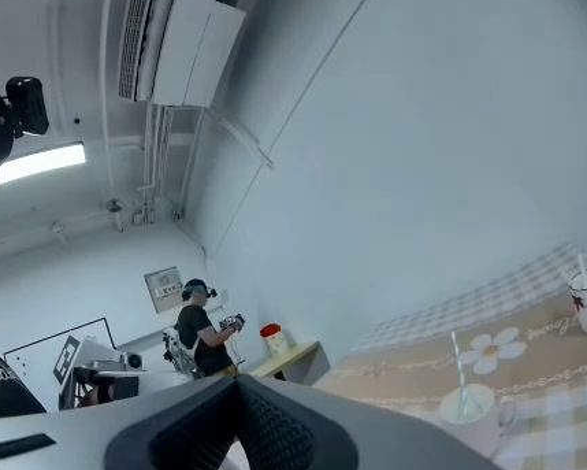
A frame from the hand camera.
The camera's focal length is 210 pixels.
camera range to the spot at (262, 126) = 149 cm
closer to viewer the spot at (340, 296) vs the spot at (145, 133) = The spot at (340, 296)
nearest to cam (the spot at (315, 300)|the spot at (103, 232)) = The spot at (315, 300)
farther of the spot at (323, 141) and the spot at (215, 230) = The spot at (215, 230)
Euclidean distance the spot at (103, 232) to the spot at (323, 141) = 278 cm
est. distance the spot at (262, 126) to the spot at (340, 296) = 132 cm
